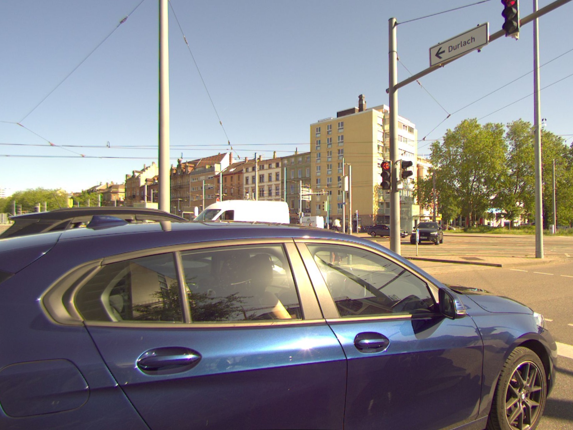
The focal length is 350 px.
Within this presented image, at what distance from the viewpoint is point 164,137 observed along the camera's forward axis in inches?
342

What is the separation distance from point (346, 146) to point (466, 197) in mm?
24794

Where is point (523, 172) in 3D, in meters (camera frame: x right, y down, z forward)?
(44.52, -7.54, 64.80)

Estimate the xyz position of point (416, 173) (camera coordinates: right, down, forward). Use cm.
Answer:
(2483, -752, 6636)

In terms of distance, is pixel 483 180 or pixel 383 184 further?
pixel 483 180

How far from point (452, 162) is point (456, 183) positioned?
966 centimetres

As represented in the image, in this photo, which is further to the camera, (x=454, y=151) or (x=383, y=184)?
(x=454, y=151)

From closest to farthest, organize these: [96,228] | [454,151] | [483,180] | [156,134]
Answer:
[96,228], [156,134], [483,180], [454,151]

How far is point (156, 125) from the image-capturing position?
8.62 m

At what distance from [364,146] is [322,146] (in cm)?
1040

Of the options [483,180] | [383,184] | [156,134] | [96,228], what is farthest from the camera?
[483,180]

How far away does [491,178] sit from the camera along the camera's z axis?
59.4 metres

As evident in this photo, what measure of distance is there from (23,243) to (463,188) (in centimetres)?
8248

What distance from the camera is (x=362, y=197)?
68.5m

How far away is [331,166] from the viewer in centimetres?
7399

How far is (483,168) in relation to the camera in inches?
2320

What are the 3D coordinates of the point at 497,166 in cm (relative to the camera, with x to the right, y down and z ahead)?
(3595, -796, 5875)

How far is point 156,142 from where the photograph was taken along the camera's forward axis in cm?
857

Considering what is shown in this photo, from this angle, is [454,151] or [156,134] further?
[454,151]

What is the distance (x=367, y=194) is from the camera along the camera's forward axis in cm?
6778

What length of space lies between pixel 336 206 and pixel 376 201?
28.1ft

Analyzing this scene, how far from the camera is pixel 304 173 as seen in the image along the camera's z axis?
7938 centimetres

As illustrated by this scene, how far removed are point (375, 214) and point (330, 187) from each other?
11.3m
